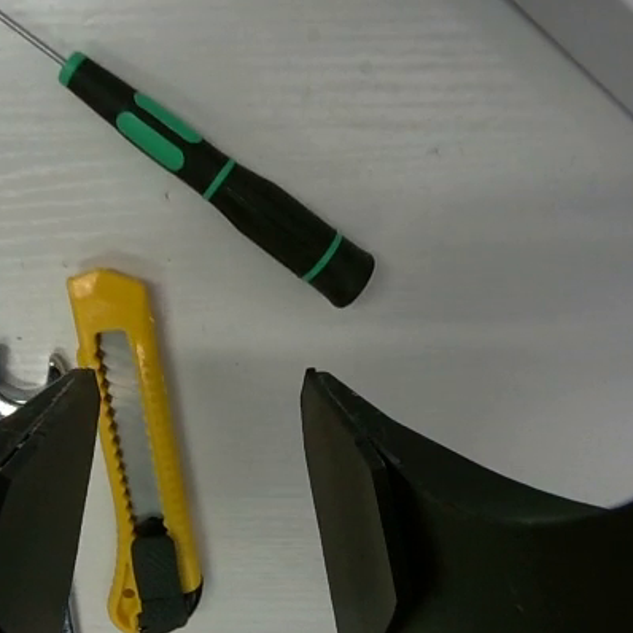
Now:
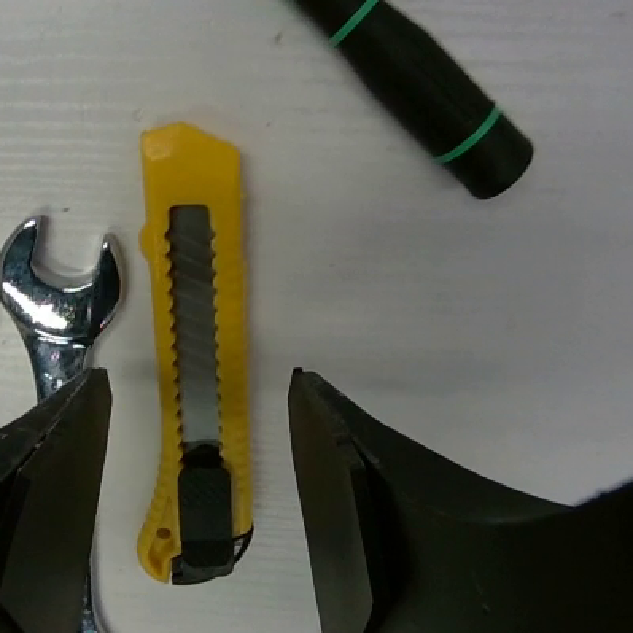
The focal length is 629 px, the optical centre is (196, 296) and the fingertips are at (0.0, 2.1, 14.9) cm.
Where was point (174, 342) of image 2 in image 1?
[113, 437]
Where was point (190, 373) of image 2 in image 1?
[131, 461]
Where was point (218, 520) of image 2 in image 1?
[169, 580]
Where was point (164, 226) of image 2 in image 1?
[93, 348]
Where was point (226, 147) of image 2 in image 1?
[135, 283]
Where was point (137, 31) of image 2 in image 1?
[57, 202]
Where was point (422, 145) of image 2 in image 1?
[288, 269]
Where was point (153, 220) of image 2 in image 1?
[84, 344]
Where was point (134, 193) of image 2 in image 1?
[69, 323]
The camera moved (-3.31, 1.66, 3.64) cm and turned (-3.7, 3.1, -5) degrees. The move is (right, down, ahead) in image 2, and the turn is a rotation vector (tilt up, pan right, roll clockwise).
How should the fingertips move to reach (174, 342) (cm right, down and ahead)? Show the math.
Same point in image 1: (113, 437)
Lens distortion: small
Without the rotation = (113, 437) rotated by (3.7, -3.1, 5) degrees = (69, 387)
Disparity in x = 69 - 174 = -105 px
Pixels from centre = 69 - 196 = -127 px
Depth = (focal length × move right - pixels from centre × move ahead) / disparity = (629 × (-3.31) - (-127) × 3.64) / (-105) = (-2081.99 - (-462.28)) / (-105) = -1619.71 / (-105) = 15.4 cm
Right of the camera = (x - centre x) × depth / focal length = (174 - 196) × 15.4 / 629 = -0.5 cm
Down from the camera = (y - centre y) × depth / focal length = (342 - 296) × 15.4 / 629 = 1.1 cm
From the fingertips = (right, down, depth) - fingertips = (-0.5, 1.1, 15.4) - (0.0, 2.1, 14.9) = (-0.5, -1.0, 0.5) cm
Would the fingertips close on that exact spot? maybe
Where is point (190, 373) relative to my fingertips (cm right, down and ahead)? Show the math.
Same point in image 1: (131, 461)
Lens distortion: small
Without the rotation = (131, 461) rotated by (3.7, -3.1, 5) degrees = (85, 412)
Disparity in x = 85 - 190 = -105 px
Pixels from centre = 85 - 196 = -111 px
Depth = (focal length × move right - pixels from centre × move ahead) / disparity = (629 × (-3.31) - (-111) × 3.64) / (-105) = (-2081.99 - (-404.04)) / (-105) = -1677.95 / (-105) = 16.0 cm
Right of the camera = (x - centre x) × depth / focal length = (190 - 196) × 16.0 / 629 = -0.2 cm
Down from the camera = (y - centre y) × depth / focal length = (373 - 296) × 16.0 / 629 = 2.0 cm
From the fingertips = (right, down, depth) - fingertips = (-0.2, 2.0, 16.0) - (0.0, 2.1, 14.9) = (-0.2, -0.1, 1.1) cm
Would the fingertips close on that exact spot? maybe
